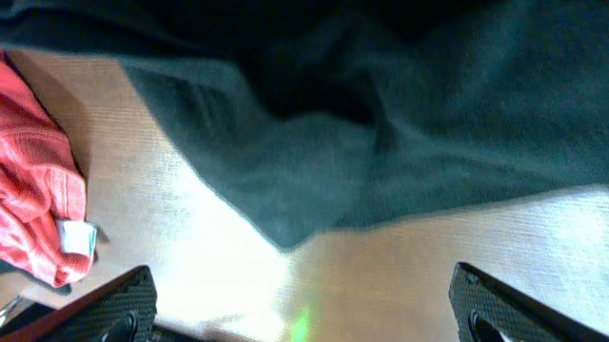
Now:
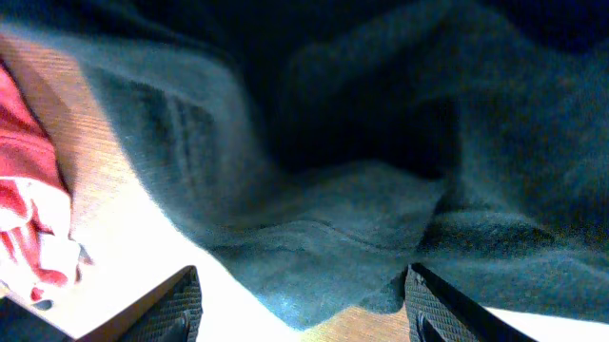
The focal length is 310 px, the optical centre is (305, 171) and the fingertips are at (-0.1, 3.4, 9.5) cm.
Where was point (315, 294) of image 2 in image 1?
[299, 218]
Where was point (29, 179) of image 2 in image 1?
[54, 167]
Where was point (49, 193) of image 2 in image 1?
[66, 180]
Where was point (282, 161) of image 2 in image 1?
[273, 110]
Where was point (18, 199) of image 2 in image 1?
[36, 190]
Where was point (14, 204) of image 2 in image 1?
[34, 196]
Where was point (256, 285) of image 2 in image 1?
[257, 214]
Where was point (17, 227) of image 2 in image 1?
[37, 217]
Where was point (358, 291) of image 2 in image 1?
[329, 213]
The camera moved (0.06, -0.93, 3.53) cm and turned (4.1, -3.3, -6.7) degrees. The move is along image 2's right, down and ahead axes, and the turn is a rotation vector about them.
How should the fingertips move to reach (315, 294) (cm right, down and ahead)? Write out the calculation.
Same point in image 1: (299, 218)
Lens distortion: small
With the camera's turn undone = (299, 218) rotated by (-4.1, 3.3, 6.7) degrees = (310, 241)
Disparity in y = 241 - 294 = -53 px
Pixels from centre = 241 - 171 = 70 px
Depth = (focal length * move down - pixels from centre * move ahead) / disparity = (310 * (-0.93) - 70 * 3.53) / (-53) = (-288.3 - 247.1) / (-53) = -535.4 / (-53) = 10.1 cm
Right of the camera = (x - centre x) * depth / focal length = (315 - 305) * 10.1 / 310 = 0.3 cm
Down from the camera = (y - centre y) * depth / focal length = (294 - 171) * 10.1 / 310 = 4.0 cm
From the fingertips = (right, down, depth) - fingertips = (0.3, 4.0, 10.1) - (-0.1, 3.4, 9.5) = (0.4, 0.6, 0.6) cm
Between the fingers? yes
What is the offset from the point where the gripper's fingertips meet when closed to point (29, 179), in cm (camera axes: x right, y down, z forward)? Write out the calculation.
Same point in image 1: (54, 167)
Lens distortion: small
With the camera's turn undone = (54, 167) rotated by (-4.1, 3.3, 6.7) degrees = (83, 162)
Disparity in x = 83 - 29 = 54 px
Pixels from centre = 83 - 305 = -222 px
Depth = (focal length * move right - pixels from centre * move ahead) / disparity = (310 * 0.06 - (-222) * 3.53) / 54 = (18.6 - (-783.66)) / 54 = 802.26 / 54 = 14.9 cm
Right of the camera = (x - centre x) * depth / focal length = (29 - 305) * 14.9 / 310 = -13.3 cm
Down from the camera = (y - centre y) * depth / focal length = (179 - 171) * 14.9 / 310 = 0.4 cm
From the fingertips = (right, down, depth) - fingertips = (-13.3, 0.4, 14.9) - (-0.1, 3.4, 9.5) = (-13.2, -3.0, 5.4) cm
Between the fingers? no
